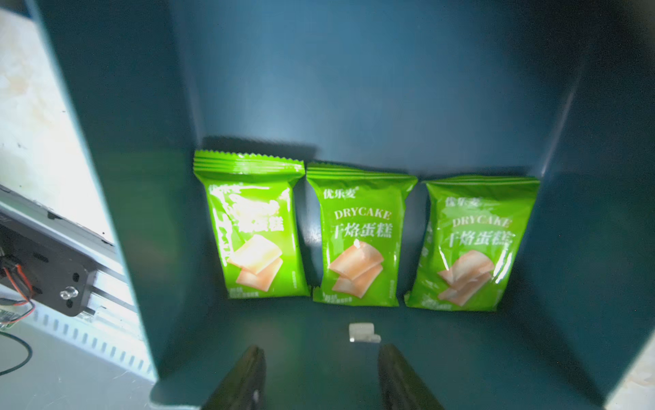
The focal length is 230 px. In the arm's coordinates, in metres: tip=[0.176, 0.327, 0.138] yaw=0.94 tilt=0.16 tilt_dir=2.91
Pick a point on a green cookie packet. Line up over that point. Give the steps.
Green cookie packet: pixel (249, 182)
Spot straight below the gripper: (337, 253)
Offset right in the picture ≈ -0.058 m
Offset up in the picture ≈ 0.049 m
Picture right, in the arm's axes = (cos(yaw), sin(yaw)) = (cos(0.94), sin(0.94)) = (0.590, 0.808)
Picture up, in the arm's axes = (-sin(yaw), cos(yaw)) = (-0.808, 0.590)
Move = offset right * picture right + offset up * picture up = -0.058 * (0.590, 0.808) + 0.049 * (-0.808, 0.590) = (-0.074, -0.018) m
Goal = tip + move = (0.176, 0.327) + (-0.074, -0.018) = (0.102, 0.309) m
Length of the move = sqrt((-0.074)^2 + (-0.018)^2) = 0.076 m
Already lined up (within 0.02 m)? 0.076 >= 0.02, so no
